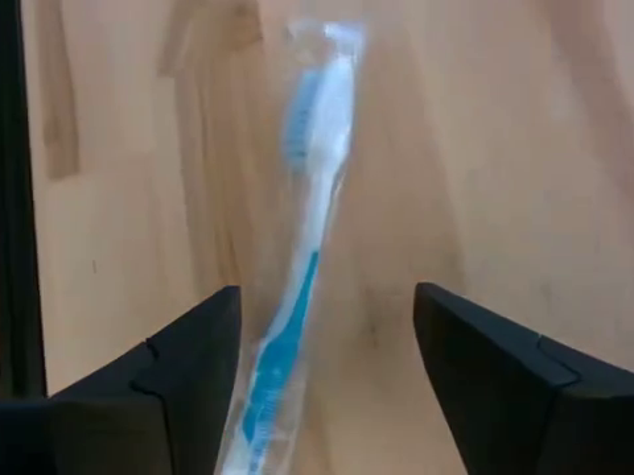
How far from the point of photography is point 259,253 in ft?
0.425

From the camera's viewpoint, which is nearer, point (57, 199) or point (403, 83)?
point (403, 83)

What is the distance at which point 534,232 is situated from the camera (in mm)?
112

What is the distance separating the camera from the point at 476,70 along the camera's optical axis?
12.0 centimetres

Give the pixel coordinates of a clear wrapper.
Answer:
(296, 251)

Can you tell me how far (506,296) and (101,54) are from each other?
6.25 inches

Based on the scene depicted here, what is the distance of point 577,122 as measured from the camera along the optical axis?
0.112 metres

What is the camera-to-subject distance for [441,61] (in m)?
0.122

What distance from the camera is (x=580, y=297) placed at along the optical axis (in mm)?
108

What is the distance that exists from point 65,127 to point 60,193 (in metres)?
0.025

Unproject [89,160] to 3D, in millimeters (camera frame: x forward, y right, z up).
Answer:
(150, -82, 28)

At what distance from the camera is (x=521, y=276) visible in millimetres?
112

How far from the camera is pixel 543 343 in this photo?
2.98 inches

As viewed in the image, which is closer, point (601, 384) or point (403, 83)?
point (601, 384)

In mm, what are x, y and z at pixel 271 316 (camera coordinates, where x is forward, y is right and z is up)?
(125, -13, -23)

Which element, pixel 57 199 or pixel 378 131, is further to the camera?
pixel 57 199

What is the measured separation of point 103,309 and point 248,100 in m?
0.085

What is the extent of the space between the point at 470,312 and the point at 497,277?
2.8 centimetres
